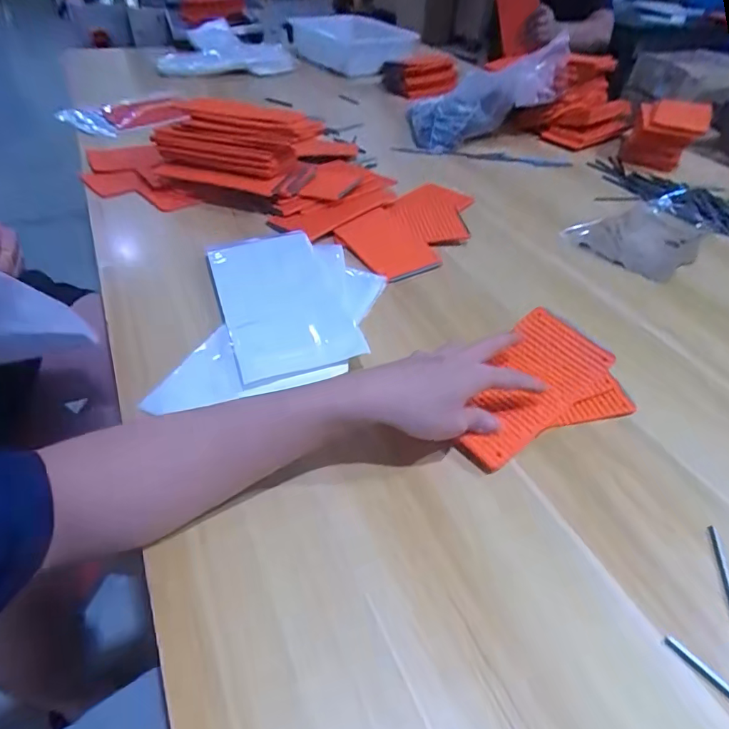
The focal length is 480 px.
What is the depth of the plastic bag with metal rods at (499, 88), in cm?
101.4
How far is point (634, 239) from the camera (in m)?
0.732
